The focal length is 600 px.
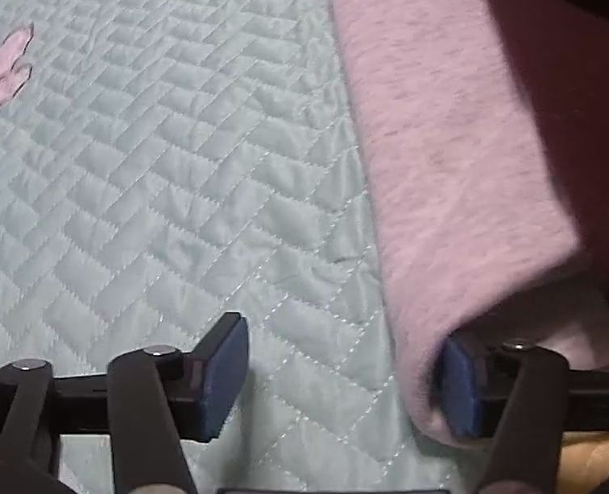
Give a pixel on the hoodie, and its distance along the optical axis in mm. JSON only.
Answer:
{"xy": [439, 85], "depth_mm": 192}

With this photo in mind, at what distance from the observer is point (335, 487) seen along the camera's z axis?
14.7 centimetres

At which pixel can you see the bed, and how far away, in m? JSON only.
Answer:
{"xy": [101, 150], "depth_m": 0.260}

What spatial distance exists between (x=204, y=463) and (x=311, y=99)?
147 millimetres

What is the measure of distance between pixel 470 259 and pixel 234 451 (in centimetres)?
8.3

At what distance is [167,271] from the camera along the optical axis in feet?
0.677

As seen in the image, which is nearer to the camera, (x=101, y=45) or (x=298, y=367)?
(x=298, y=367)

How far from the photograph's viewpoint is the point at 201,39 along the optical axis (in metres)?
0.293

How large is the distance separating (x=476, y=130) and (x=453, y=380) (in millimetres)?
87

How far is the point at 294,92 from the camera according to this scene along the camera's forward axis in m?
0.244

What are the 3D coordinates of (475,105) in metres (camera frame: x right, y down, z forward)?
(0.054, -0.044, 0.180)

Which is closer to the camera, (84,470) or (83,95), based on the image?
(84,470)

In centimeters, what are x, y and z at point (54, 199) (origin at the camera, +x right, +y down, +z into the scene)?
(-11.2, -1.9, 25.0)

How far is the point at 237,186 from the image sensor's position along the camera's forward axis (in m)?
0.220

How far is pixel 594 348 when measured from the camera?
0.137 meters

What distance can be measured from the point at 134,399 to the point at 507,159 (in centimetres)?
11.9

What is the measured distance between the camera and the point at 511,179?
0.154 m

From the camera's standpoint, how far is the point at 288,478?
15.1cm
